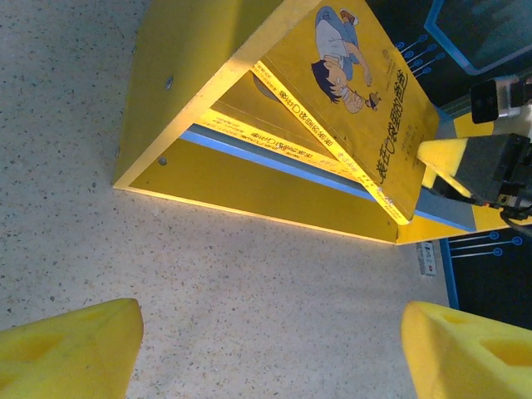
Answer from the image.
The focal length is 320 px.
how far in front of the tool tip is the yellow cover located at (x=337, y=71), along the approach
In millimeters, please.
roughly 215 mm
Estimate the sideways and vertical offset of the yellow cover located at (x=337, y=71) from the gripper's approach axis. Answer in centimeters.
right 5.3 cm, then up 4.6 cm
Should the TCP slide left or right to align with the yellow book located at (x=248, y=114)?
left
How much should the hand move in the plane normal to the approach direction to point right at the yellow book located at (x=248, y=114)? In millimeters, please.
left 16 mm, then up 24 mm
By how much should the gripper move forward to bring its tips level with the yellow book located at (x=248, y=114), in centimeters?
roughly 15.3 cm
